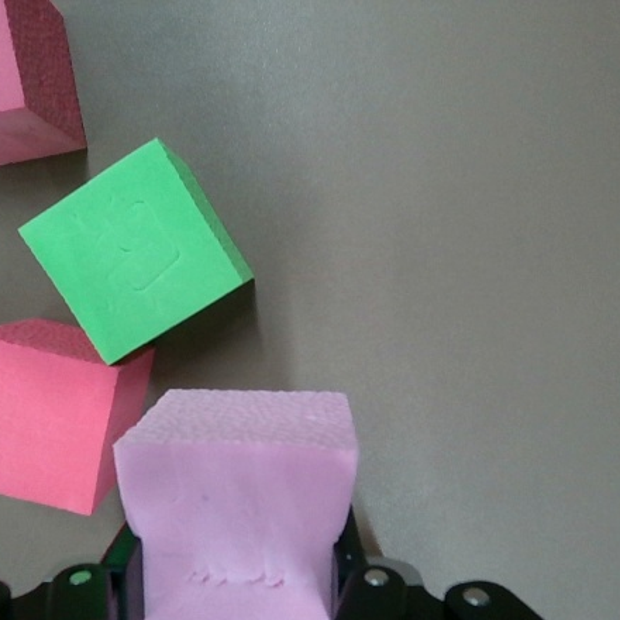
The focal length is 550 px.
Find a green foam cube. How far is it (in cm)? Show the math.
Pixel: (134, 250)
Endpoints: (90, 180), (182, 322)
Apparent span = √((182 − 90)² + (322 − 180)²) = 169 px
Physical span ≈ 6.0 cm
Distance from the camera = focal length × physical span ÷ apparent span = 550 × 6.0 ÷ 169 = 19.5 cm
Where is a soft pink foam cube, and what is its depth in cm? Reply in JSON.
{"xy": [238, 478], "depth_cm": 13.1}
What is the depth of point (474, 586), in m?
0.110
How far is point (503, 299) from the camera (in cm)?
26.0
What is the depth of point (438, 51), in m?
0.244
